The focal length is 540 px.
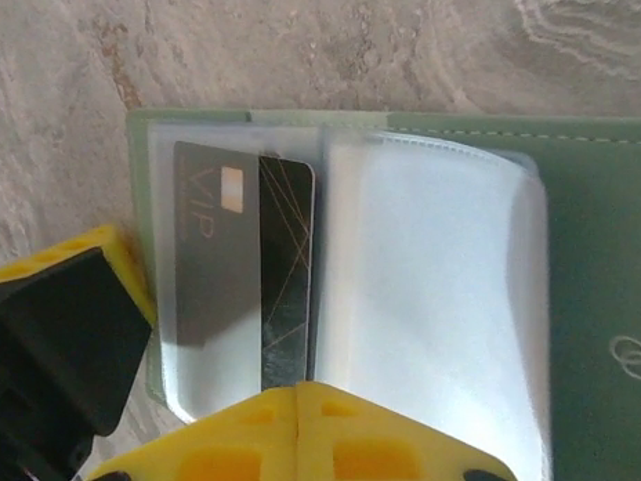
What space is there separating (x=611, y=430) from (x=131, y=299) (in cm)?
13.7

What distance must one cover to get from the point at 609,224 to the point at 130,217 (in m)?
0.16

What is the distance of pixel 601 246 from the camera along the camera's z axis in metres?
0.09

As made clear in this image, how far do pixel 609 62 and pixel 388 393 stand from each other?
77 millimetres

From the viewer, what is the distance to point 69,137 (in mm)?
228

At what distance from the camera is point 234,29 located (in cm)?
14.5

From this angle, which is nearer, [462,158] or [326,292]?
[462,158]

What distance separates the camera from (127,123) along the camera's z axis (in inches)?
7.53

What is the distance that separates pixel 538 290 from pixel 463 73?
0.139 ft

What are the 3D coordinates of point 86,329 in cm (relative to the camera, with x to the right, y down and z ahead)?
(-7.0, 2.6, 15.8)

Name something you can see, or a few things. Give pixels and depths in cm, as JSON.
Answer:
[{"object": "card holder", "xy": [620, 290], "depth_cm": 9.0}, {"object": "dark credit card", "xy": [216, 243], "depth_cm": 15.4}]

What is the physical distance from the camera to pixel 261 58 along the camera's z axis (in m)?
0.14

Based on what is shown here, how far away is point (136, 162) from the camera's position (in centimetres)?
19.1

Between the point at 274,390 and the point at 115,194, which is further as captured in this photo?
the point at 115,194

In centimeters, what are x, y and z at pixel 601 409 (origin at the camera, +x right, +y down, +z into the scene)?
(4.8, 2.9, 9.6)

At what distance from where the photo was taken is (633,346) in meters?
0.09

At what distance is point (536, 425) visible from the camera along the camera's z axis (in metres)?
0.10
